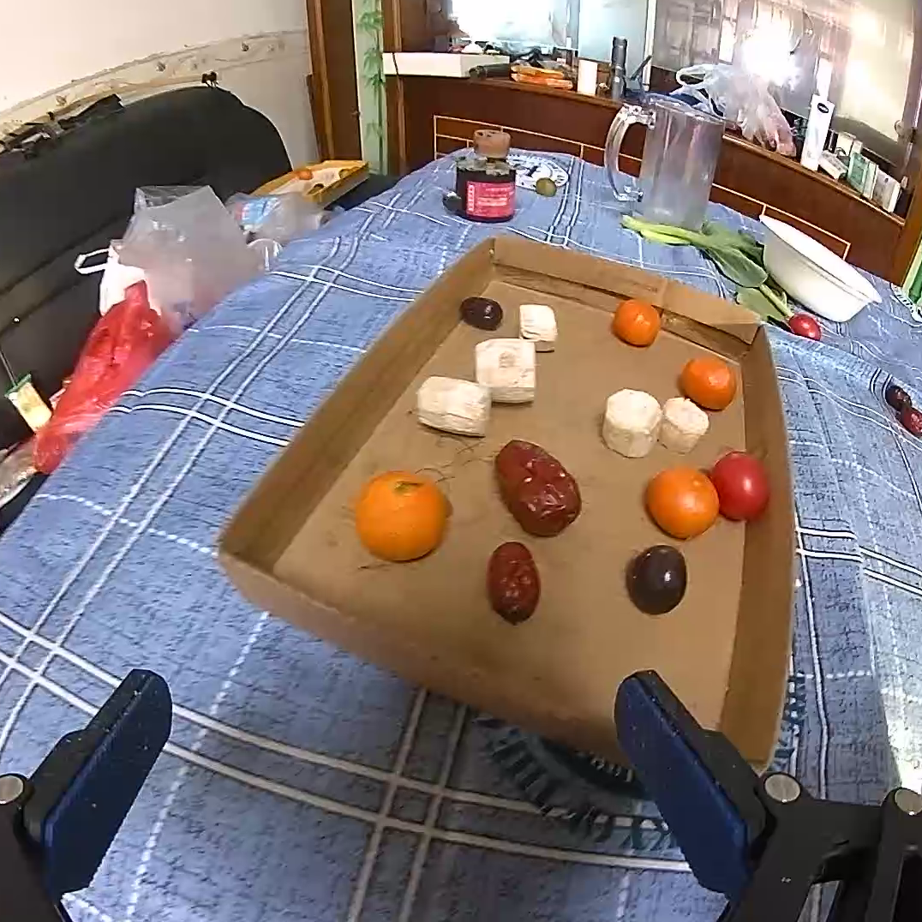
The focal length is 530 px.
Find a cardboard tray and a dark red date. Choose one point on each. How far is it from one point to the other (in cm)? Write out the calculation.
Cardboard tray: pixel (422, 620), depth ≈ 19.7 cm
Dark red date: pixel (513, 577), depth ≈ 19.0 cm
Gap across the image ≈ 3.7 cm
Depth gap = 19.7 - 19.0 = 0.7 cm
Straight-line distance = sqrt(gap across the image^2 + depth gap^2) = sqrt(3.7^2 + 0.7^2) = 3.8 cm
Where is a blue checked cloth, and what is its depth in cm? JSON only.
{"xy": [322, 871], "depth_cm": 13.8}
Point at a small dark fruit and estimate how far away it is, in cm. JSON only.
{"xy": [655, 577], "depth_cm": 18.3}
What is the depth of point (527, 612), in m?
0.190
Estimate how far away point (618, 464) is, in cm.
24.2
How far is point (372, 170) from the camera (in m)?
1.342
